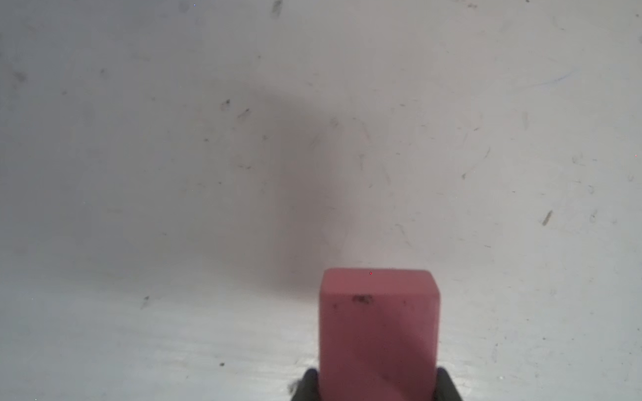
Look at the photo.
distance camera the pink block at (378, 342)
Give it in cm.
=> 7.7 cm
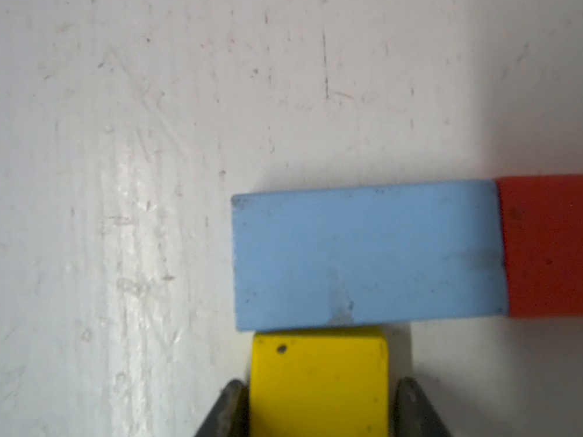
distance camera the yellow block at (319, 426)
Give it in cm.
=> 8.9 cm
